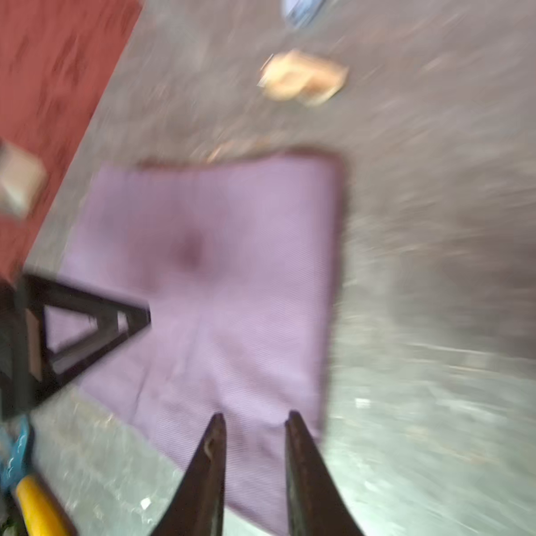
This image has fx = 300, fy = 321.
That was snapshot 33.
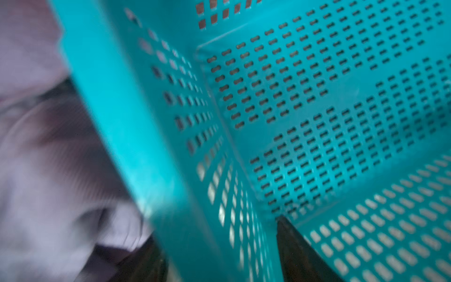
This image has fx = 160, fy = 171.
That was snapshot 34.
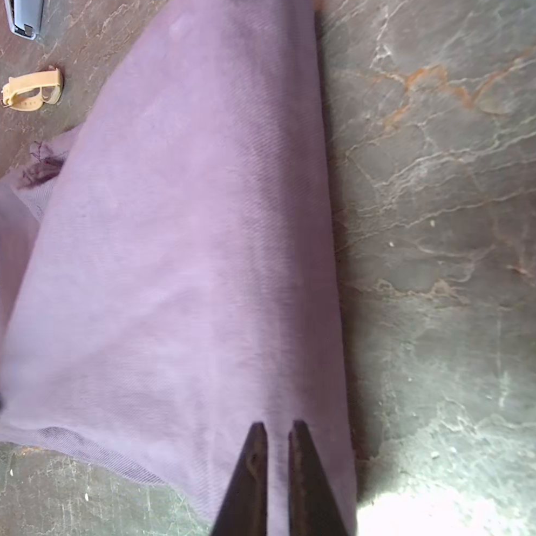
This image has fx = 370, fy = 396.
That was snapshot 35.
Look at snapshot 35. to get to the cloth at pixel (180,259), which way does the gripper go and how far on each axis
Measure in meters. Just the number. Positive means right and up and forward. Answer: [-0.041, 0.002, 0.088]
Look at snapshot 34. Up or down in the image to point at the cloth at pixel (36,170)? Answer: up
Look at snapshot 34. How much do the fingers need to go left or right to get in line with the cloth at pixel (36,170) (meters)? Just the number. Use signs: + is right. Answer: -0.073
